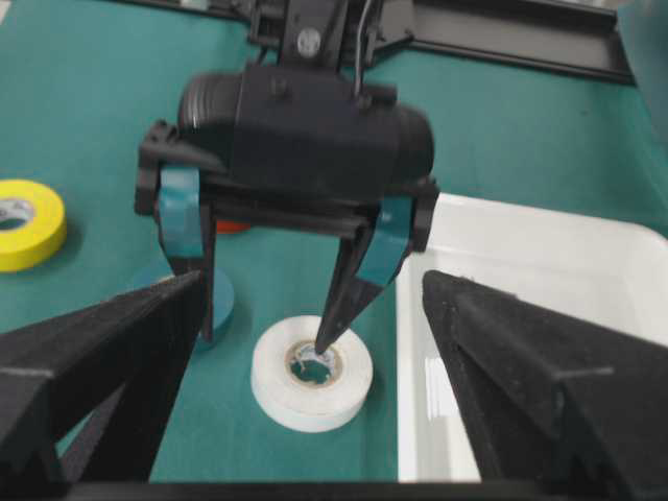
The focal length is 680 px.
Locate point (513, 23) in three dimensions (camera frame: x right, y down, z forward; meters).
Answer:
(0.217, -0.281, 0.804)

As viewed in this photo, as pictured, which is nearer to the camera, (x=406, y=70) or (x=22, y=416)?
(x=22, y=416)

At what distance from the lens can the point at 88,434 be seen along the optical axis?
121 millimetres

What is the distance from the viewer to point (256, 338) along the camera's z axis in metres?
0.439

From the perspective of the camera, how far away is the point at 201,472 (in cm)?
37.1

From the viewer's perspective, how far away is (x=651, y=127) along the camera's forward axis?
697 mm

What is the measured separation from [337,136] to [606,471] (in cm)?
17.3

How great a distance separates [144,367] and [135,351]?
0.013 m

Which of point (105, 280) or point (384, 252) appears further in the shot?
point (105, 280)

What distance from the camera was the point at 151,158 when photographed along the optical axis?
263 mm

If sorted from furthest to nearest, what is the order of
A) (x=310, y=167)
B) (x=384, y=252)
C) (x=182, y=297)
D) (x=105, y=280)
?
(x=105, y=280), (x=384, y=252), (x=310, y=167), (x=182, y=297)

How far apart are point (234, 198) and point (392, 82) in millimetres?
436

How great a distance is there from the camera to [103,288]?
0.449 meters

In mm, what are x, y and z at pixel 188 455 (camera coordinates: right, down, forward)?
(-79, 109, 377)

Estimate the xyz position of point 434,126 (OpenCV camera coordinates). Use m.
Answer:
(0.099, -0.125, 0.638)

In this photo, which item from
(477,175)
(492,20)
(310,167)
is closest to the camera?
(310,167)

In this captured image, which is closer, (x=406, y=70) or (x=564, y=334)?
(x=564, y=334)

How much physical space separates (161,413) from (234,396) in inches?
11.24

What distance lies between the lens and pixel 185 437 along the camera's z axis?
0.384 meters

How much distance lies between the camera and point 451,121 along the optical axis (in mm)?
649

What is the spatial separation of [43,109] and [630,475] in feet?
1.915

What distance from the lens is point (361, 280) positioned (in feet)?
0.975

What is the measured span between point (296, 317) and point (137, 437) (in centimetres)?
29.5
